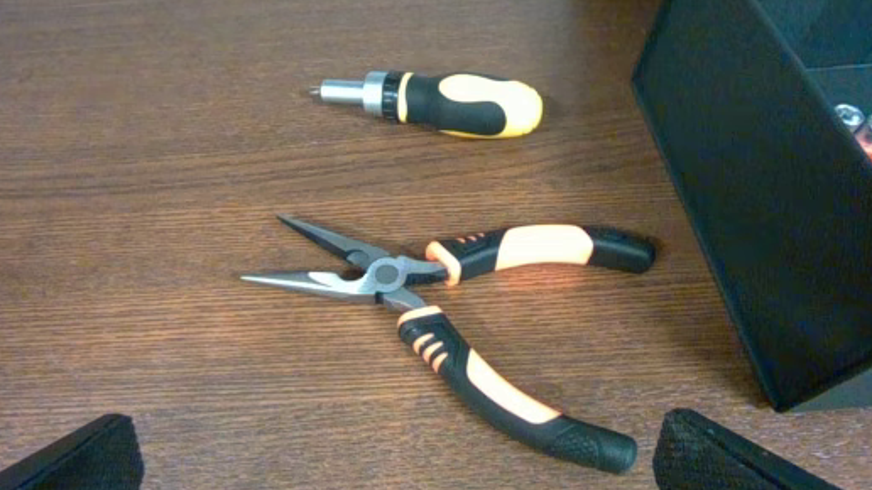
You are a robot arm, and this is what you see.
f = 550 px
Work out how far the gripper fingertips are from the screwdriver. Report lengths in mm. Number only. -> 188
